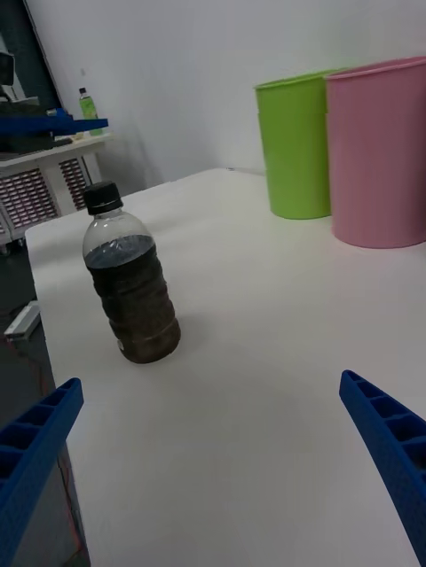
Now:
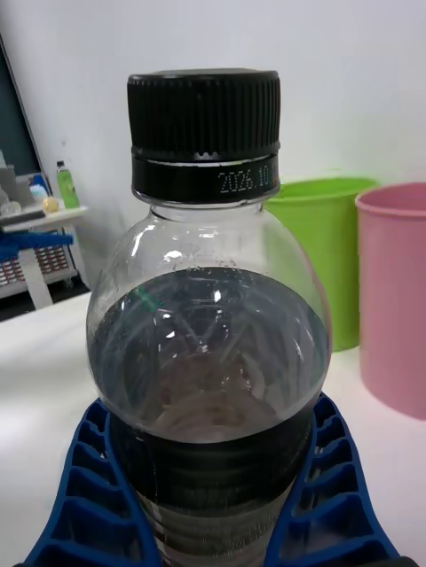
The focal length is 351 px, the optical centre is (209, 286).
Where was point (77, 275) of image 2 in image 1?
hidden
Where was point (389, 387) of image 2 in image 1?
[348, 227]
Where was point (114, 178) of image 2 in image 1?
[134, 104]
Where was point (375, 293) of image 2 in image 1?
[337, 149]
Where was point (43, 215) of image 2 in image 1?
[70, 142]
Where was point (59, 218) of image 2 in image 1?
[84, 144]
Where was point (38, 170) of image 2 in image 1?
[58, 106]
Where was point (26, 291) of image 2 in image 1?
hidden
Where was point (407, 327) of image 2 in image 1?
[358, 171]
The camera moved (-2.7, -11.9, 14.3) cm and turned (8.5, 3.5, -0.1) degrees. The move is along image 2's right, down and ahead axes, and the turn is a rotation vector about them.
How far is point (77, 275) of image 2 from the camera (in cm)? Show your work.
Same point in image 1: hidden, so can't triangulate
Estimated depth ≈ 330.1 cm
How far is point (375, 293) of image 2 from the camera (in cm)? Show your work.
Same point in image 1: (337, 149)
Lens distortion: small
With the camera's turn undone = (337, 149) rotated by (-8.5, -3.5, 0.1) degrees = (308, 208)
Disparity in y = 208 − 293 = -85 px
Pixels from centre = 208 − 286 = -78 px
Depth = (focal length × move down − pixels from centre × move ahead) / disparity = (351 × (-11.9) − (-78) × 14.3) / (-85) = (-4176.9 − (-1115.4)) / (-85) = -3061.5 / (-85) = 36.0 cm
